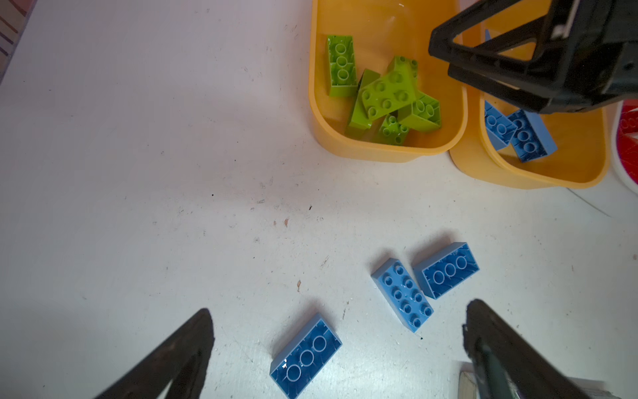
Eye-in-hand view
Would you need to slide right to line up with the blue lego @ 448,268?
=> yep
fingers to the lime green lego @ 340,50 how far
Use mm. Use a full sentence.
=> The gap between the jaw tips and the lime green lego @ 340,50 is about 280mm.
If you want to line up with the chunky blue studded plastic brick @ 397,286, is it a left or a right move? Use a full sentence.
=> To line up with the chunky blue studded plastic brick @ 397,286, the gripper must shift right.
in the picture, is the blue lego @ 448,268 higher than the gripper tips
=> Yep.
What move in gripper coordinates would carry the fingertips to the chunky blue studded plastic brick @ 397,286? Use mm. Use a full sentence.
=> In the gripper frame, the offset from the fingertips to the chunky blue studded plastic brick @ 397,286 is 82mm right, 96mm down and 107mm forward.
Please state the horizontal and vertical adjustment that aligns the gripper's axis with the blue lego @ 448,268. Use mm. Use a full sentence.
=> The alignment correction needed for the blue lego @ 448,268 in the tool frame is 144mm right and 92mm down.
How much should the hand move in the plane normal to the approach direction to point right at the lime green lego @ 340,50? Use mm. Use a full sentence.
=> To center the lime green lego @ 340,50 on the tool axis, the gripper moves 27mm right and 113mm up.
